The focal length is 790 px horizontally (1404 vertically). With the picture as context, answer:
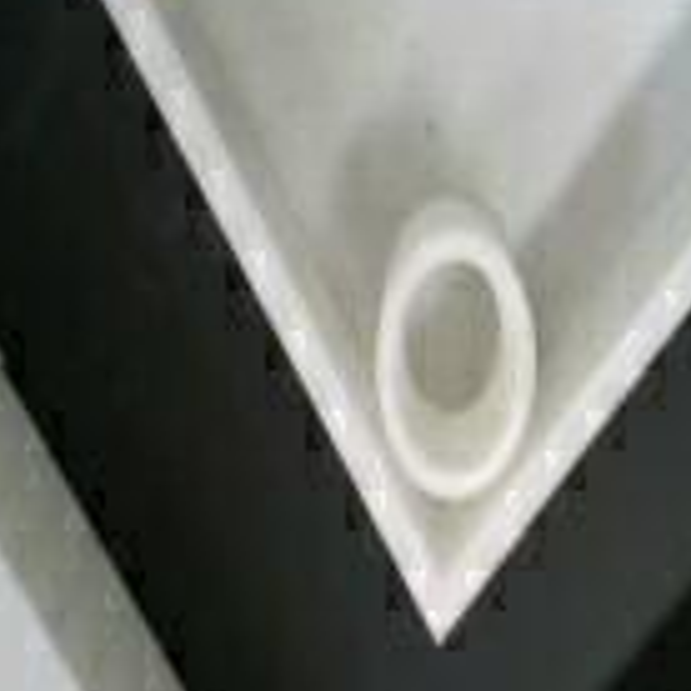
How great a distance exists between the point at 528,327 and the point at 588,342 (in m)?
0.02

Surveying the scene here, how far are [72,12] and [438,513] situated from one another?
10.3cm

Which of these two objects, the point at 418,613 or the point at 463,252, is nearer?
the point at 463,252

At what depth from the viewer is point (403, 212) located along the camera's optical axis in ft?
0.61

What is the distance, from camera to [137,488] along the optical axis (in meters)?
0.20

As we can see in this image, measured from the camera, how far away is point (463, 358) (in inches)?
7.42

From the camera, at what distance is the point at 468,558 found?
0.573 ft

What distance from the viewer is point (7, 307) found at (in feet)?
0.64

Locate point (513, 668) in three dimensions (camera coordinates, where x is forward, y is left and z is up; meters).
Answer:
(0.201, -0.043, -0.047)

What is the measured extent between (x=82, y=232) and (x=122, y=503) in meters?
0.04

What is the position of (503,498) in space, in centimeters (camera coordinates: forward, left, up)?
(17.5, -3.5, -1.9)

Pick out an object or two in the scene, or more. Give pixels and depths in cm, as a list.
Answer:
- corner socket (458, 363): 18.9 cm

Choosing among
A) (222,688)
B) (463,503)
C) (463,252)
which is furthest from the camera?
(222,688)

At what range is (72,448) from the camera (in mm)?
199

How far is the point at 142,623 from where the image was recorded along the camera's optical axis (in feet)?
0.67

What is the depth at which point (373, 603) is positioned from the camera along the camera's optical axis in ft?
0.66

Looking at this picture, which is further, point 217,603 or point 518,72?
point 217,603

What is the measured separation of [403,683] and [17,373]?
10.2cm
